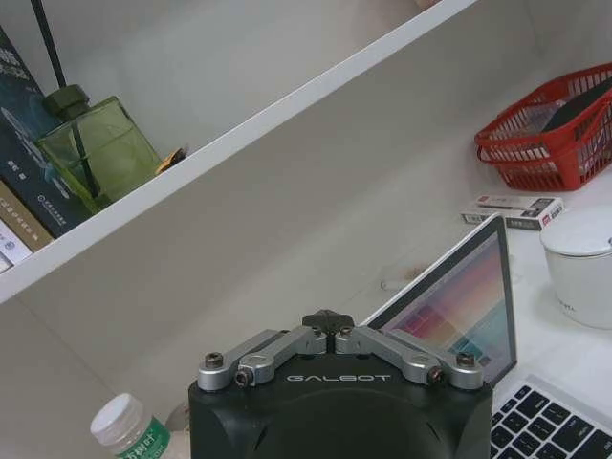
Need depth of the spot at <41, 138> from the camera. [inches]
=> 14.3 in
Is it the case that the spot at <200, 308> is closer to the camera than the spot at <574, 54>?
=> Yes
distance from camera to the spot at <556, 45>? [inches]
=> 27.4 in
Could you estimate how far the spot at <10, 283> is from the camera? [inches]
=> 10.9 in
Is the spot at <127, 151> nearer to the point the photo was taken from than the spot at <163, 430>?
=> No
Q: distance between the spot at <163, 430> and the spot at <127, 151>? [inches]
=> 10.9 in
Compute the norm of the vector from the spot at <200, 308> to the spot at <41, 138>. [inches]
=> 12.1 in
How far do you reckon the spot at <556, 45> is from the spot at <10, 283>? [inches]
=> 35.0 in
